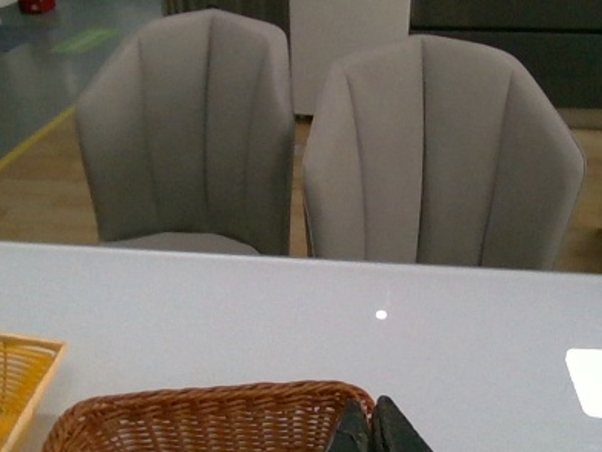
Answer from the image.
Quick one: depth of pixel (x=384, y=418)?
The camera is 91 mm from pixel (x=384, y=418).
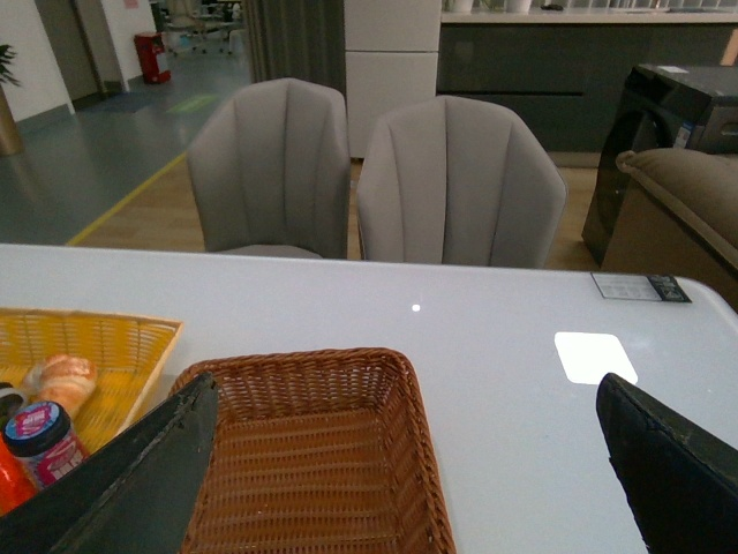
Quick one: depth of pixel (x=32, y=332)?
The camera is 573 mm from pixel (x=32, y=332).
